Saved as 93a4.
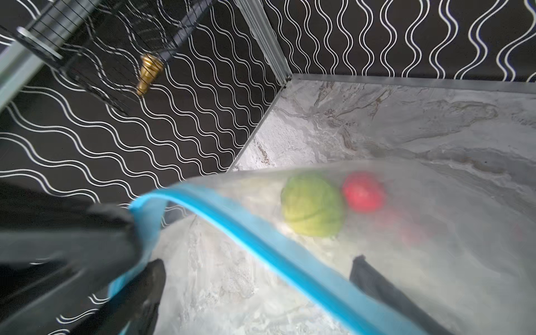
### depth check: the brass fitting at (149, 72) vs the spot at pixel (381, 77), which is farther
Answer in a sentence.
The spot at pixel (381, 77) is the more distant one.

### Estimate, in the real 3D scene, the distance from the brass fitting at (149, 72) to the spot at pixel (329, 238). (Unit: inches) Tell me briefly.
Roughly 14.1 in.

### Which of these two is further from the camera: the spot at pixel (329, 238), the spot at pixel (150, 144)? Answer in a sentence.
My answer is the spot at pixel (150, 144).

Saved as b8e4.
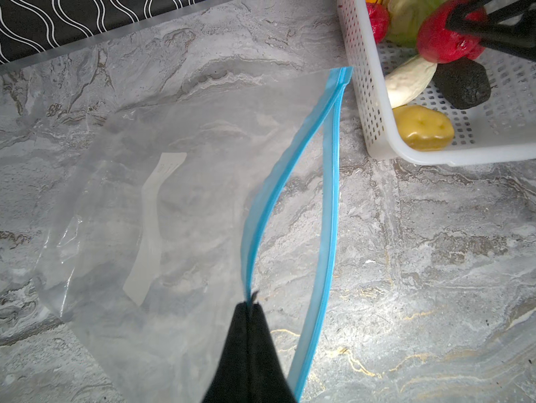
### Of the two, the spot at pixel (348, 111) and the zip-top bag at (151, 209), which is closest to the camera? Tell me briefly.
Closer: the zip-top bag at (151, 209)

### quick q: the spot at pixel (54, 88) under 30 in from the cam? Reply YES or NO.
YES

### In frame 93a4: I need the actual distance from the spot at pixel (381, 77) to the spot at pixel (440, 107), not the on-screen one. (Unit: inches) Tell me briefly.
Best guess: 5.5 in.

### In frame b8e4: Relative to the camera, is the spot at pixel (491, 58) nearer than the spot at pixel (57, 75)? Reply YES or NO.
NO

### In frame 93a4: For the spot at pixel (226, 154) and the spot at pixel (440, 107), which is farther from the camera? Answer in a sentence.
That would be the spot at pixel (226, 154).

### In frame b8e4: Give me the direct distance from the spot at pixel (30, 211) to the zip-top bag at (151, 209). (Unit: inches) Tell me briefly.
Somewhere around 6.4 in.

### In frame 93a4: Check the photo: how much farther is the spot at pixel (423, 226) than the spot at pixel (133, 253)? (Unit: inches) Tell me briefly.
By about 7.7 in.

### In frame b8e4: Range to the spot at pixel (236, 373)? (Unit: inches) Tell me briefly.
Roughly 2.5 in.

